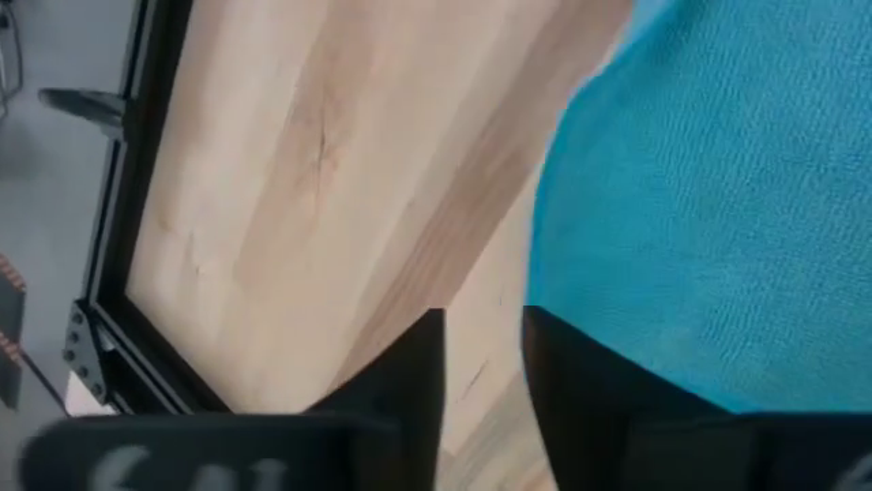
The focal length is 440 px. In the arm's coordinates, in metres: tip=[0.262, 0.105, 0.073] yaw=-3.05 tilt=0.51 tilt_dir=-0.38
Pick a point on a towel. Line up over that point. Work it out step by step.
Towel: pixel (709, 205)
Going straight down, the gripper lands at: (555, 273)
Gap right in the picture: about 0.054 m
Gap up in the picture: about 0.028 m
Picture right, in the arm's axes = (cos(yaw), sin(yaw)) = (cos(-3.05), sin(-3.05)) = (-0.996, -0.091)
Picture up, in the arm's axes = (-sin(yaw), cos(yaw)) = (0.091, -0.996)
Move = gap right * picture right + gap up * picture up = 0.054 * (-0.996, -0.091) + 0.028 * (0.091, -0.996) = (-0.051, -0.033) m
New position = tip + move = (0.262, 0.105) + (-0.051, -0.033) = (0.211, 0.072) m
Distance to move = sqrt((-0.051)^2 + (-0.033)^2) = 0.061 m
Lined up before the move (within 0.02 m)? 0.061 >= 0.02, so no
